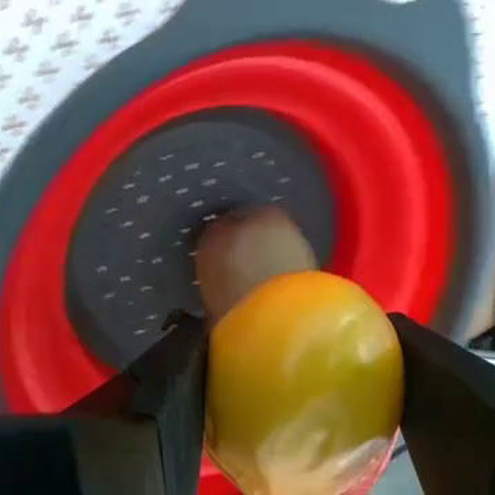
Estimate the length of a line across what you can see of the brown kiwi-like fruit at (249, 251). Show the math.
Real size ≈ 4.7 cm
Endpoints: (199, 278), (297, 227)
Size in pixels = √((297 − 199)² + (278 − 227)²) = 110 px
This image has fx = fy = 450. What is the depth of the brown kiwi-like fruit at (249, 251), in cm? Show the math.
Distance = focal length × real size ÷ size in pixels = 450 × 4.7 ÷ 110 = 19.2 cm
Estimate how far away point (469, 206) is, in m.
0.186
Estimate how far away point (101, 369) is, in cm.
18.7
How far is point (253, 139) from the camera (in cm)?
19.8
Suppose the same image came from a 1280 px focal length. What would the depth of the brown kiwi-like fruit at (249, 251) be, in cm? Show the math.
Distance = focal length × real size ÷ size in pixels = 1280 × 4.7 ÷ 110 = 54.7 cm
